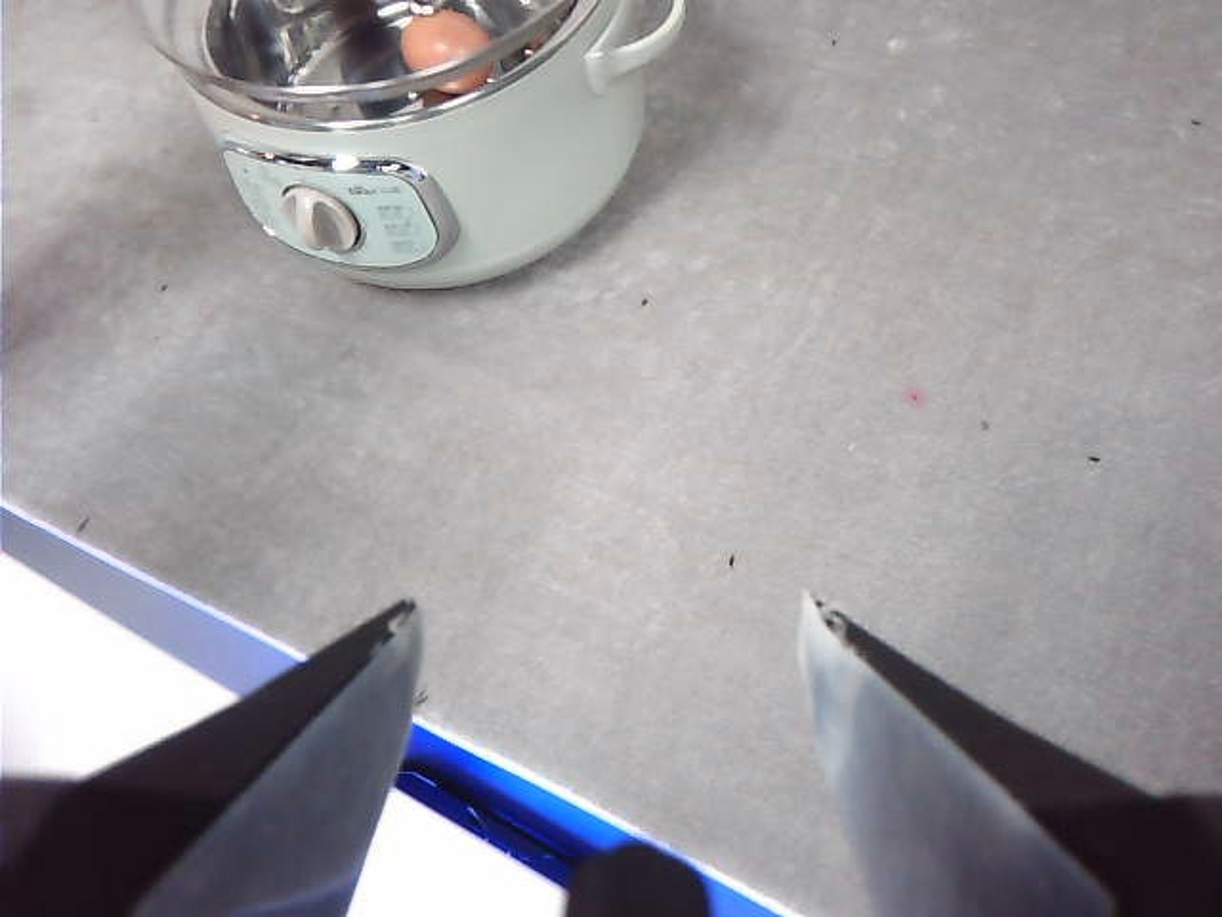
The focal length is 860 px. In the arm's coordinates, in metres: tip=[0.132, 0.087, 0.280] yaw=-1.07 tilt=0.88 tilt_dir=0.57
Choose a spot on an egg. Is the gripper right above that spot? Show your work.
Egg: at (447, 37)
Going straight down, the gripper lands at: (673, 824)
Offset right in the image: about -0.116 m
Offset up in the image: about 0.399 m
Image right, in the arm's axes = (cos(yaw), sin(yaw)) = (cos(-1.07), sin(-1.07)) = (0.480, -0.877)
Image up, in the arm's axes = (-sin(yaw), cos(yaw)) = (0.877, 0.480)
Move = offset right * image right + offset up * image up = -0.116 * (0.480, -0.877) + 0.399 * (0.877, 0.480) = (0.294, 0.293) m
Target = tip + move = (0.132, 0.087) + (0.294, 0.293) = (0.426, 0.380) m
Length of the move = sqrt(0.294^2 + 0.293^2) = 0.415 m
Lined up (within 0.02 m)? 0.415 >= 0.02, so no
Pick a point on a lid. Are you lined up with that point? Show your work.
Lid: at (281, 62)
Going straight down, the gripper lands at: (673, 824)
Offset right in the image: about -0.200 m
Offset up in the image: about 0.367 m
Image right, in the arm's axes = (cos(yaw), sin(yaw)) = (cos(-1.07), sin(-1.07)) = (0.480, -0.877)
Image up, in the arm's axes = (-sin(yaw), cos(yaw)) = (0.877, 0.480)
Move = offset right * image right + offset up * image up = -0.200 * (0.480, -0.877) + 0.367 * (0.877, 0.480) = (0.226, 0.352) m
Target = tip + move = (0.132, 0.087) + (0.226, 0.352) = (0.358, 0.439) m
Length of the move = sqrt(0.226^2 + 0.352^2) = 0.418 m
Lined up (within 0.02 m)? 0.418 >= 0.02, so no
